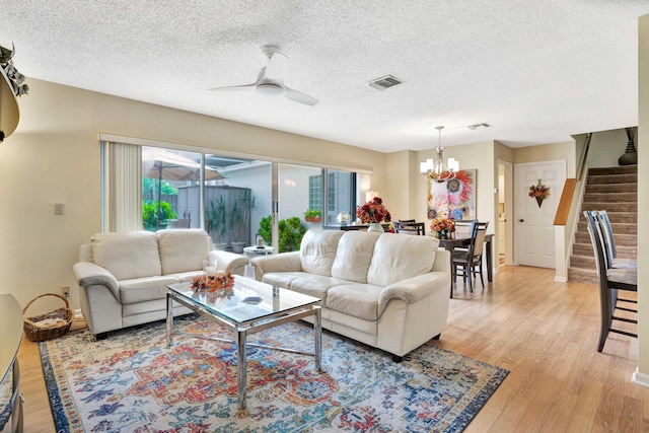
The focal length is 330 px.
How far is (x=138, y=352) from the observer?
2.70m

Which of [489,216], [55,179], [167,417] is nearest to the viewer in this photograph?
[167,417]

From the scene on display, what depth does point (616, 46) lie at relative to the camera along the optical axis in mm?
2586

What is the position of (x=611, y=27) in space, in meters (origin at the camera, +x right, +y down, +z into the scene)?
(2.06, -1.35, 2.34)

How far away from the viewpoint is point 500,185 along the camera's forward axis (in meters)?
7.58

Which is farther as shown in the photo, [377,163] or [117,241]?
[377,163]

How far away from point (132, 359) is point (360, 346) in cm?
184

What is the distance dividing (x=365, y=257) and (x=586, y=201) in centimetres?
549

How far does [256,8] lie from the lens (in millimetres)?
2133

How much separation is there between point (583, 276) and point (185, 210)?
20.2ft

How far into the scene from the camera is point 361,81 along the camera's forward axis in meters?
3.34

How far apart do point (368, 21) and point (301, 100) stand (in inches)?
36.8

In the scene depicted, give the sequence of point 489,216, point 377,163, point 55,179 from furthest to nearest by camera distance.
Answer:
point 377,163, point 489,216, point 55,179

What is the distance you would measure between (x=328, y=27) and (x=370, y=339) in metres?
2.40

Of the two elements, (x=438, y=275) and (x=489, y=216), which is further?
(x=489, y=216)

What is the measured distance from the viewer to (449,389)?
2158 mm

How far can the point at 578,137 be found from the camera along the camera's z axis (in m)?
6.14

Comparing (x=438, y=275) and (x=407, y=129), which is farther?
(x=407, y=129)

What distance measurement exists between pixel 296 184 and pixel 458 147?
335 cm

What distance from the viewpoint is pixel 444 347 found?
282 cm

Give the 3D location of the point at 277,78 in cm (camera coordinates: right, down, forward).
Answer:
(-38, -111, 264)

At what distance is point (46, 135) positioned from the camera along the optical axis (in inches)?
132

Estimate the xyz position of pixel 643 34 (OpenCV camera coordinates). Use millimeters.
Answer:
(2109, -1200, 2166)
